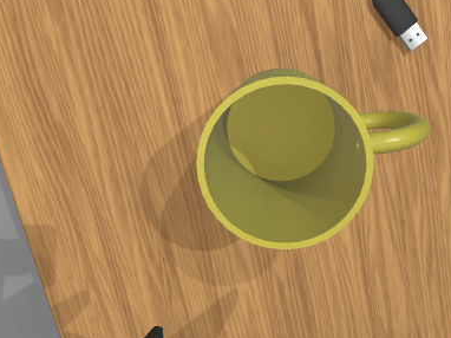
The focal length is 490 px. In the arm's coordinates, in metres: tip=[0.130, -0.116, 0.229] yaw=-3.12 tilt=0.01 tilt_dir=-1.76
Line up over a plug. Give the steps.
Plug: pixel (398, 15)
Where the gripper would land: (290, 183)
Error right in the image ~ 0.063 m
Error up in the image ~ 0.103 m
Image right, in the arm's axes = (cos(yaw), sin(yaw)) = (cos(-3.12), sin(-3.12)) = (-1.000, -0.022)
Image up, in the arm's axes = (-sin(yaw), cos(yaw)) = (0.022, -1.000)
Move = error right * image right + error up * image up = 0.063 * (-1.000, -0.022) + 0.103 * (0.022, -1.000) = (-0.061, -0.104) m
New position = tip + move = (0.130, -0.116) + (-0.061, -0.104) = (0.069, -0.220) m
Length of the move = sqrt((-0.061)**2 + (-0.104)**2) = 0.121 m
Lined up to begin with (within 0.02 m)? 0.121 >= 0.02, so no
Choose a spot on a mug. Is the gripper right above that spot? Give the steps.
Mug: pixel (293, 158)
Where the gripper would land: (290, 183)
Error right in the image ~ 0.002 m
Error up in the image ~ 0.017 m
Image right, in the arm's axes = (cos(yaw), sin(yaw)) = (cos(-3.12), sin(-3.12)) = (-1.000, -0.022)
Image up, in the arm's axes = (-sin(yaw), cos(yaw)) = (0.022, -1.000)
Move = error right * image right + error up * image up = 0.002 * (-1.000, -0.022) + 0.017 * (0.022, -1.000) = (-0.002, -0.017) m
New position = tip + move = (0.130, -0.116) + (-0.002, -0.017) = (0.128, -0.133) m
Length of the move = sqrt((-0.002)**2 + (-0.017)**2) = 0.017 m
Lined up (within 0.02 m)? 0.017 < 0.02, so yes
